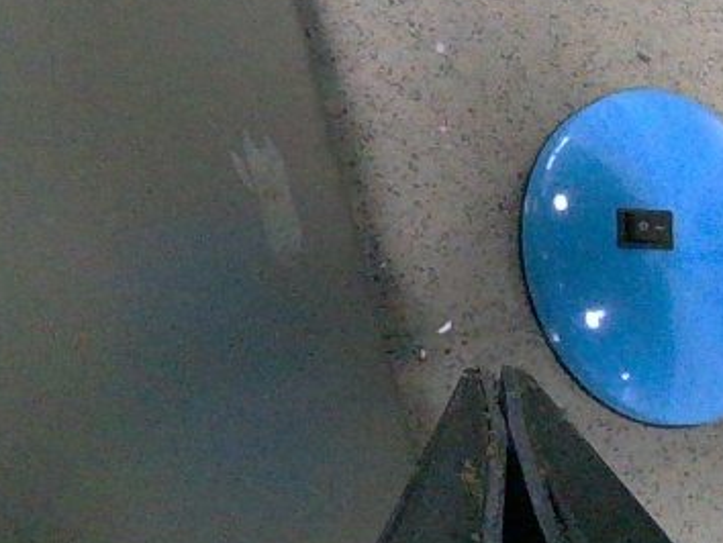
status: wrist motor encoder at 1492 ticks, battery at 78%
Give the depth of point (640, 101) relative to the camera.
The depth is 0.332 metres.
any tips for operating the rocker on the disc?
Keep the jaws closed and press one end of the rocker gently, so the shiny surface around it doesn't get scratched.
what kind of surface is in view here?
Speckled, stone-like surface
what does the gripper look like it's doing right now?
It seems to be approaching a round, glossy object with a rocker switch, maybe to press the switch.
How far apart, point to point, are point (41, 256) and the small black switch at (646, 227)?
About 0.237 metres.
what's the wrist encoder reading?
The wrist motor encoder reads 1492 ticks.
